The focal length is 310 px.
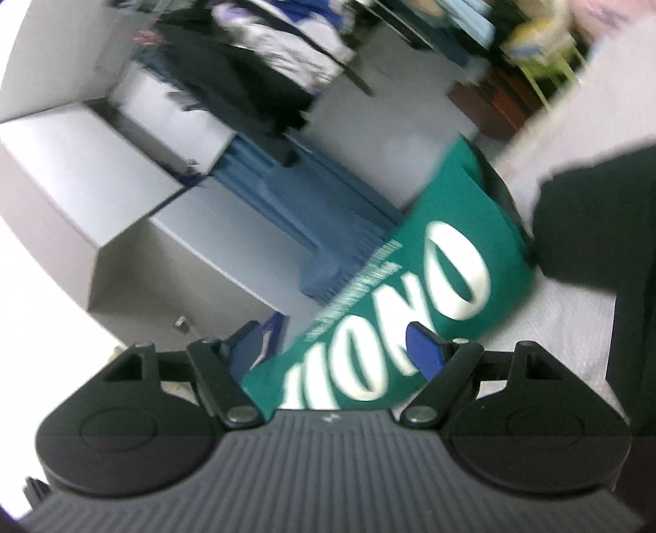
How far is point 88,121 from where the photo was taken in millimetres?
1291

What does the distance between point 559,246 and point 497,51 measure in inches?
57.58

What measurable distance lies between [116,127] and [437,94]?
230.0cm

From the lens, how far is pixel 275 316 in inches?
58.60

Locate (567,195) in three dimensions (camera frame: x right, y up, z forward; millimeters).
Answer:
(239, 62, 236)

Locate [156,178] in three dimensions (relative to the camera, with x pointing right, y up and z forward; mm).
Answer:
(-1005, 448, 1495)

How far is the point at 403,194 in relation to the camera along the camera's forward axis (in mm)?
2181

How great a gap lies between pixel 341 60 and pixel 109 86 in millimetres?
1776

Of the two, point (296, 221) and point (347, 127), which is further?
point (347, 127)

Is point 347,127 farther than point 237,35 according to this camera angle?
Yes

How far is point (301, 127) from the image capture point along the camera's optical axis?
1223 mm

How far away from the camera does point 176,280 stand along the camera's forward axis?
1.449m

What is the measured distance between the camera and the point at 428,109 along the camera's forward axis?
1885 mm

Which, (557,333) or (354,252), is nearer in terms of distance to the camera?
(557,333)

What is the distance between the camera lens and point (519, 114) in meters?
1.304

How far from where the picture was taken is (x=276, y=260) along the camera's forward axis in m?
1.827

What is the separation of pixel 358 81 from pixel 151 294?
1769mm

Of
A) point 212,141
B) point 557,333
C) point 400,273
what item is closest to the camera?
point 557,333

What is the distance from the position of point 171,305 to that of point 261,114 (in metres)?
1.151

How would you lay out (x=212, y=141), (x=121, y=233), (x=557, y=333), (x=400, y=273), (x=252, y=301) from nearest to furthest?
(x=557, y=333) → (x=400, y=273) → (x=121, y=233) → (x=252, y=301) → (x=212, y=141)

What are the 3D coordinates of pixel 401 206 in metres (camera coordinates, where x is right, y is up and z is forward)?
(0.515, 0.376, 2.213)

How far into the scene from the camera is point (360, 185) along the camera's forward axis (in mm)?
1984

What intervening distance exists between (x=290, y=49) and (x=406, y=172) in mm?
1250
